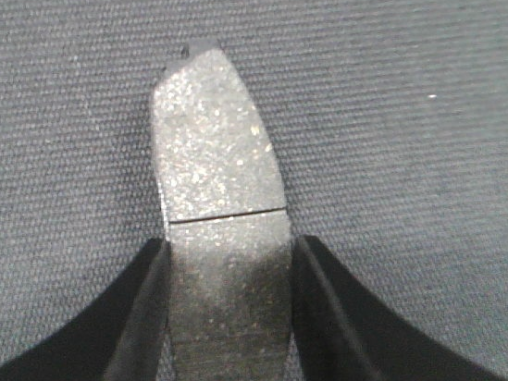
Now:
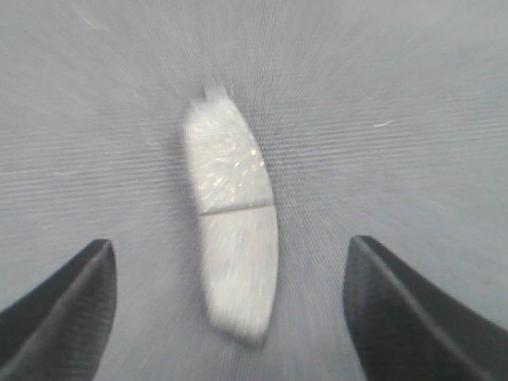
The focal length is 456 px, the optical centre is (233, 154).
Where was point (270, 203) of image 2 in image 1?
[280, 208]
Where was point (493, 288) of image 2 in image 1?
out of view
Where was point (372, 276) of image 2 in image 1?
on the gripper
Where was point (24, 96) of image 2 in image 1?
out of view
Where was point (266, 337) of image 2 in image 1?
out of view
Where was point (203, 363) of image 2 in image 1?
out of view
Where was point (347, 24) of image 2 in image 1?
out of view
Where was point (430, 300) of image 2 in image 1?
on the gripper
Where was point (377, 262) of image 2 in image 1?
on the gripper
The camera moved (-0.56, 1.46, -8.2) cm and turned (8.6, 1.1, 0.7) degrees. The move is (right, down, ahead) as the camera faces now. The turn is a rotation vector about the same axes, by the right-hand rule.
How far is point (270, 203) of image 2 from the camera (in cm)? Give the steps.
Match in image 1: (280, 208)
Lens distortion: small
With the camera's turn undone = (280, 208) rotated by (-8.6, -1.1, -0.7) degrees = (274, 278)
Disparity in y = 278 - 203 = 75 px
Pixels from centre = 278 - 154 = 124 px
Depth = (focal length * move down - pixels from centre * move ahead) / disparity = (456 * 1.46 - 124 * (-8.2)) / 75 = (665.76 - (-1016.8)) / 75 = 1682.56 / 75 = 22.4 cm
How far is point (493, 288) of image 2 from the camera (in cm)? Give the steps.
Match in image 1: out of view, so can't triangulate
Estimated depth ~ 22.4 cm
